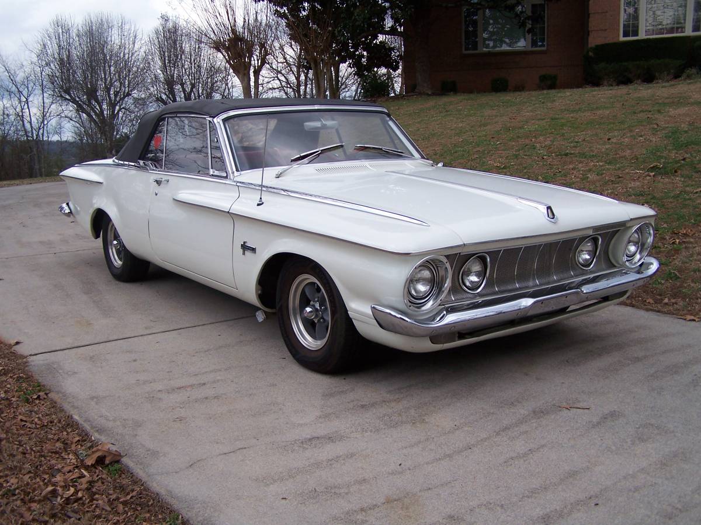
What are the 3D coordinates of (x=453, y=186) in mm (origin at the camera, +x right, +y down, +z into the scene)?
(650, -477, 4336)

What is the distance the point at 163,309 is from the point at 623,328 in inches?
137

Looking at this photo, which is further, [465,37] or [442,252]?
[465,37]

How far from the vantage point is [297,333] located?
4.21m

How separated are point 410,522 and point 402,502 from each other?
14 centimetres

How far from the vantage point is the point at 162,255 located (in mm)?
5363

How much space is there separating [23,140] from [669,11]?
36.2m

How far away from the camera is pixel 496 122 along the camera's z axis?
1338 cm

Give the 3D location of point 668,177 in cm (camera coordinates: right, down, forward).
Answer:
(370, -100, 801)

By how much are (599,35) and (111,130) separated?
2878cm

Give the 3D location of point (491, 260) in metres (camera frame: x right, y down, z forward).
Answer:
(0.75, -0.01, 3.68)

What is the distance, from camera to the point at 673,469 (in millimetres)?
2904

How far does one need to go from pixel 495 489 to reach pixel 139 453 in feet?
5.23

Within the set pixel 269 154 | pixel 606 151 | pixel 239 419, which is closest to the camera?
pixel 239 419

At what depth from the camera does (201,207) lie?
477 cm

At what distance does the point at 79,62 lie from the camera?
37688 mm

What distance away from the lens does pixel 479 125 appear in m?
13.4

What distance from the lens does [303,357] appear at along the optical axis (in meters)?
4.14

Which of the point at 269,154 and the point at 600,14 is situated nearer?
the point at 269,154

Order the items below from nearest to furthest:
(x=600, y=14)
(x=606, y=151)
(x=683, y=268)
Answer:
(x=683, y=268), (x=606, y=151), (x=600, y=14)

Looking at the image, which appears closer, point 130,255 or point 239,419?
point 239,419

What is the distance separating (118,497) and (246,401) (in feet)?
3.44

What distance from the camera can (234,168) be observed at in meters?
4.73
